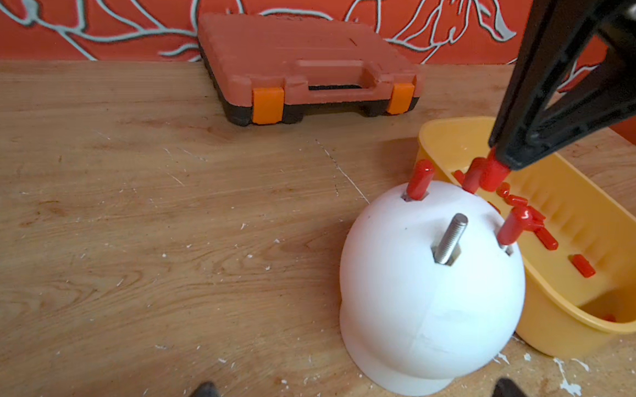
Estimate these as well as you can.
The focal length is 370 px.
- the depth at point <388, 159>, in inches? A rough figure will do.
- 17 inches.
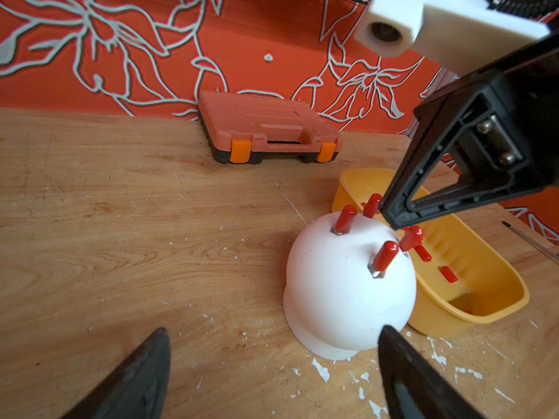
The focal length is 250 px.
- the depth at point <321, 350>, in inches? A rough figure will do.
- 9 inches.
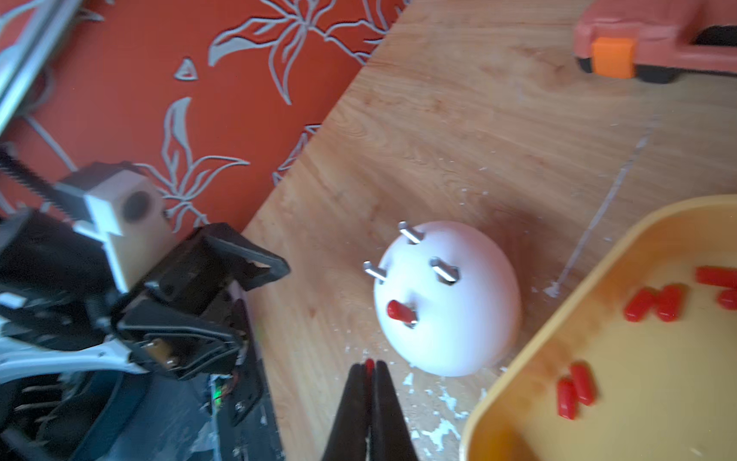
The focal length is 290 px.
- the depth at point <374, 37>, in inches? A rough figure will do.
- 27 inches.
